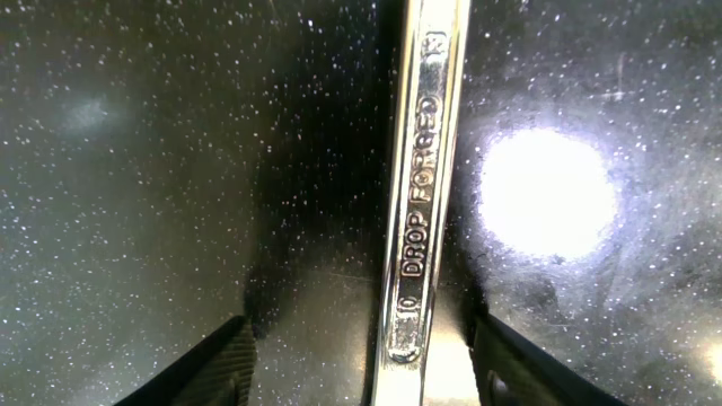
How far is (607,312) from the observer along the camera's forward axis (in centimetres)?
9.6

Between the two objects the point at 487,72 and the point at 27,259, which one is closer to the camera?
the point at 487,72

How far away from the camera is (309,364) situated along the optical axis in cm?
10.7

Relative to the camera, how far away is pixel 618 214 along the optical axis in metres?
0.09

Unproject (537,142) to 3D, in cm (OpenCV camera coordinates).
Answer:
(4.1, -1.4, 8.1)

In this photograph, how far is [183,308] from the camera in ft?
0.33

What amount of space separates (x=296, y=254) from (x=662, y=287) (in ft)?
0.31

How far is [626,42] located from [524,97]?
2.2 cm

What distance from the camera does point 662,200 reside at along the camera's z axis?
8.4 cm

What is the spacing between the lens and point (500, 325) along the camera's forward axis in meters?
0.09

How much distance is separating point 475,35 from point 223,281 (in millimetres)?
84

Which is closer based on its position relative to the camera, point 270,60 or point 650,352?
point 270,60

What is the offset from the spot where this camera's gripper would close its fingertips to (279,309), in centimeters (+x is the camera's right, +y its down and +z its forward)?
(-2.1, -0.7, 0.4)

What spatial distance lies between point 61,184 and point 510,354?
11.1 centimetres

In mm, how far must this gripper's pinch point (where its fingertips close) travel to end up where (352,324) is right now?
5

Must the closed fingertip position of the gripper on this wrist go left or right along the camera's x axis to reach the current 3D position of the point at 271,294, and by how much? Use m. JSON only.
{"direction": "left", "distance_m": 0.022}

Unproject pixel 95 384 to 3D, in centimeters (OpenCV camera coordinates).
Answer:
(-8.1, 5.7, 11.4)

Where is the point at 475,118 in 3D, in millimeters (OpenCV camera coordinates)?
(27, -19, 80)

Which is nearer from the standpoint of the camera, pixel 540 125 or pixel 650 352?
pixel 540 125

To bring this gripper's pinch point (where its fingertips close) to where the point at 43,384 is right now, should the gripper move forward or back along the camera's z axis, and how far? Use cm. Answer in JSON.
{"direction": "forward", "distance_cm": 1.8}

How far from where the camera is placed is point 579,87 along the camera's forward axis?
76mm

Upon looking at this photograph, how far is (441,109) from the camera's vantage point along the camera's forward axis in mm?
69

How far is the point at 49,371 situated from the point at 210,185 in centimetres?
8.6

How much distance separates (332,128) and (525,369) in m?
0.06

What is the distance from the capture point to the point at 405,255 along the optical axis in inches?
3.06
